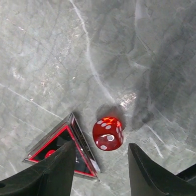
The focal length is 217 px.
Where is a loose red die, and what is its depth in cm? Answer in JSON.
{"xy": [108, 133], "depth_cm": 14.3}
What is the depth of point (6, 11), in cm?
11.9
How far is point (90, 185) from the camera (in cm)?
21.2
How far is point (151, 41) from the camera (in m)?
0.119
